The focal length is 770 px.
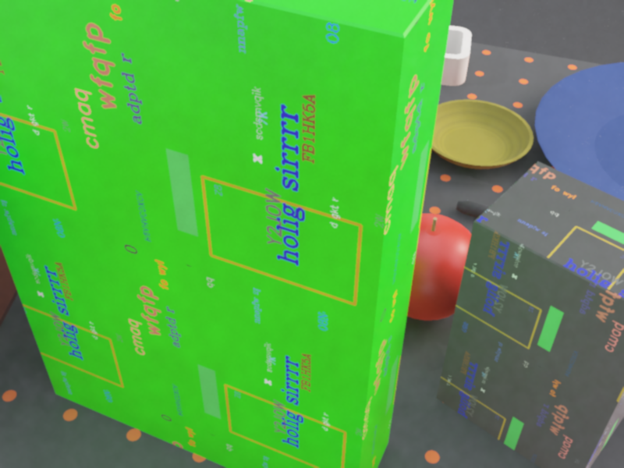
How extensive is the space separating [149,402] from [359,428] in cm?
13.6

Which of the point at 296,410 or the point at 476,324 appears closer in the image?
the point at 296,410

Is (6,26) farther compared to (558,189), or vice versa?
(558,189)

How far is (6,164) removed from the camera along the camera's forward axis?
0.343 m

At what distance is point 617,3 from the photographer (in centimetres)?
228.6

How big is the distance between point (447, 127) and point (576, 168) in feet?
0.387

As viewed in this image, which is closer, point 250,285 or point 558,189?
point 250,285

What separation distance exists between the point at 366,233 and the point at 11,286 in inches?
13.00

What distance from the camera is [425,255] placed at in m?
0.486

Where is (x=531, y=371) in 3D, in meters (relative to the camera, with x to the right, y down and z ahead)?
(0.117, 0.073, 0.409)

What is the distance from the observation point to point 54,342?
436 millimetres

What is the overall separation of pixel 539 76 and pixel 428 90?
1.746ft

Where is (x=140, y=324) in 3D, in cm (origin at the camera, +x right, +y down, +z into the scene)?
(-8.6, 4.5, 38.4)

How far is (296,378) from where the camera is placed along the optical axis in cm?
35.5

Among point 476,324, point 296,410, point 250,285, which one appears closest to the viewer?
point 250,285

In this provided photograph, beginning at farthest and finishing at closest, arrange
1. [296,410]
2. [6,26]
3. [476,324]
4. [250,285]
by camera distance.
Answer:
[476,324]
[296,410]
[250,285]
[6,26]

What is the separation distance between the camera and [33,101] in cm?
30.7

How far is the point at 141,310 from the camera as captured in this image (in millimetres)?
374

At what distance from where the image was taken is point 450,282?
1.595ft

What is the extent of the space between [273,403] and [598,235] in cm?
17.8

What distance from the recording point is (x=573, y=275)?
0.354 meters

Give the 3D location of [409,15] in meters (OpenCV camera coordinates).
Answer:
(0.029, -0.065, 0.228)

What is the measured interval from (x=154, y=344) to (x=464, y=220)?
0.300m
